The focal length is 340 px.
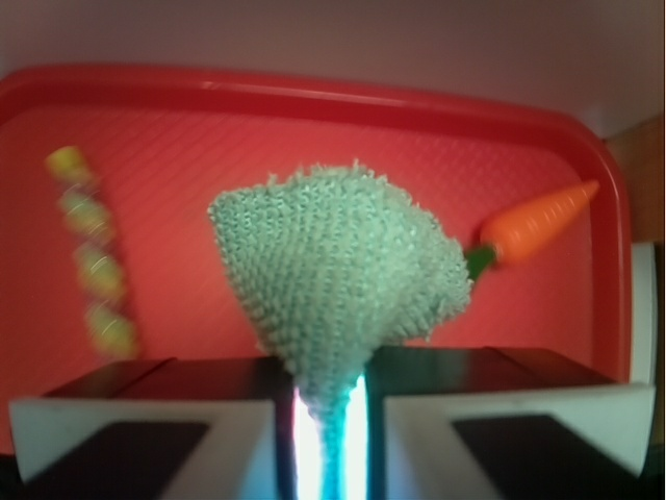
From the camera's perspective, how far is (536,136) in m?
0.208

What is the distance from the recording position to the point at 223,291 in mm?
187

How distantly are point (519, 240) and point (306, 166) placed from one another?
0.415 feet

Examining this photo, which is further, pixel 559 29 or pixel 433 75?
pixel 433 75

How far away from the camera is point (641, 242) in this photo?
193 millimetres

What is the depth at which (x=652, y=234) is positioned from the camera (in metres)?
0.186

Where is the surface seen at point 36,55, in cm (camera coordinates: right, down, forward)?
(-15.6, -11.1, 17.1)

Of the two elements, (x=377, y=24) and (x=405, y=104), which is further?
(x=405, y=104)

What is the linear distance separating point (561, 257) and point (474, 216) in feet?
0.211

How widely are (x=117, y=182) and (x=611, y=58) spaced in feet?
0.896

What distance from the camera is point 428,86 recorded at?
19.4 centimetres

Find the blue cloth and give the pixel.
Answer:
(339, 276)

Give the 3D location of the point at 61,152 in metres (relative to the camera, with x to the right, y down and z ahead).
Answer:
(-0.136, -0.055, 0.173)

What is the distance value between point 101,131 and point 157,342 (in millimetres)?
123

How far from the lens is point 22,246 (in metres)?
0.179

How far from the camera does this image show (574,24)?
0.144m

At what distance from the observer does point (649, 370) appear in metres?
0.211
